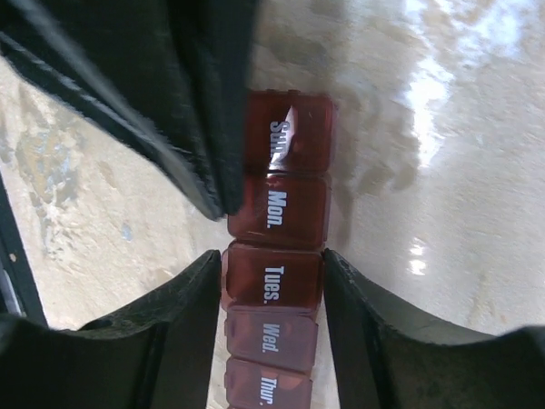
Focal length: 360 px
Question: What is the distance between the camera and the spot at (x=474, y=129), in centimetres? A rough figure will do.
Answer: About 13 centimetres

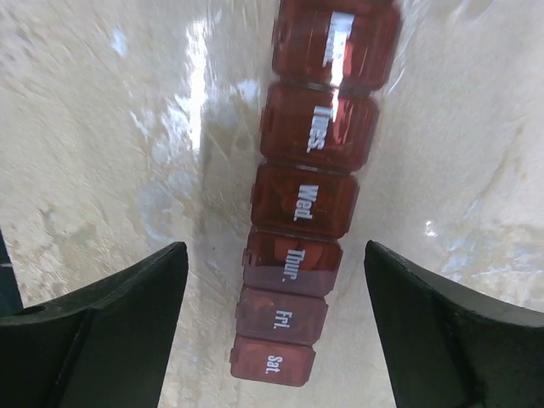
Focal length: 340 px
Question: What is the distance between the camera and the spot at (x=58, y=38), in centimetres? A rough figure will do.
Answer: About 13 centimetres

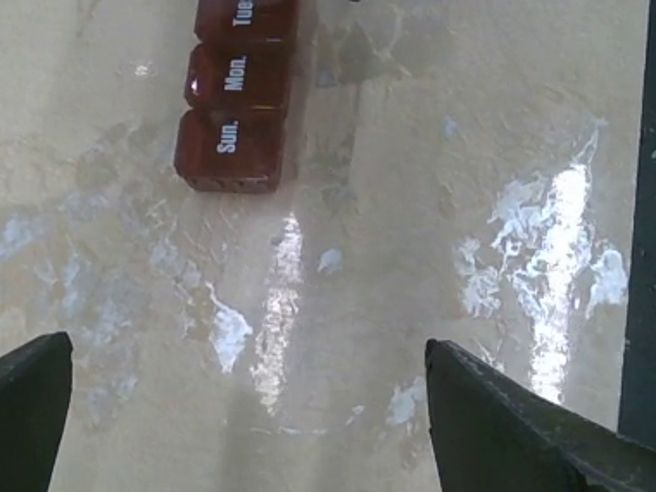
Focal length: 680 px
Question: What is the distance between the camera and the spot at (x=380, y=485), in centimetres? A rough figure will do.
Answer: About 24 centimetres

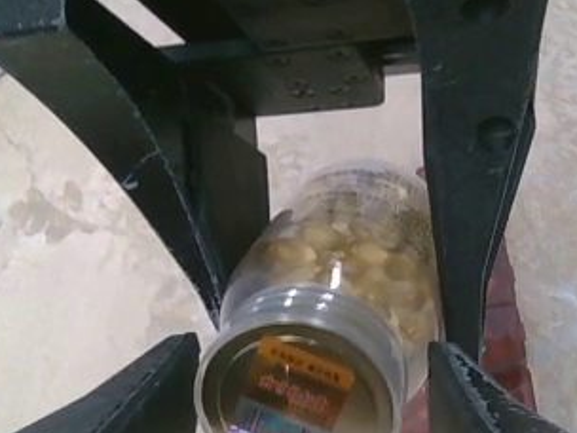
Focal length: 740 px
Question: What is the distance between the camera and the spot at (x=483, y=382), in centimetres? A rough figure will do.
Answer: About 12 centimetres

